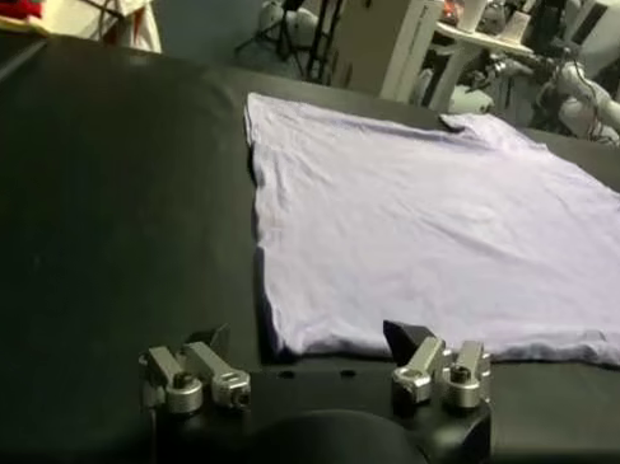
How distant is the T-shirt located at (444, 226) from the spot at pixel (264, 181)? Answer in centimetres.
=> 19.5
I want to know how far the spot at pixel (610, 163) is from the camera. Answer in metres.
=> 0.739
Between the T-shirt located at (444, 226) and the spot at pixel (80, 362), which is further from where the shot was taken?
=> T-shirt located at (444, 226)
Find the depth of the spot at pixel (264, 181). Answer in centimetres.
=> 42.4
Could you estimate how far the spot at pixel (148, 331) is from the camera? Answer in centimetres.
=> 25.8
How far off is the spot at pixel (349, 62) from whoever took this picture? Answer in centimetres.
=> 174.9
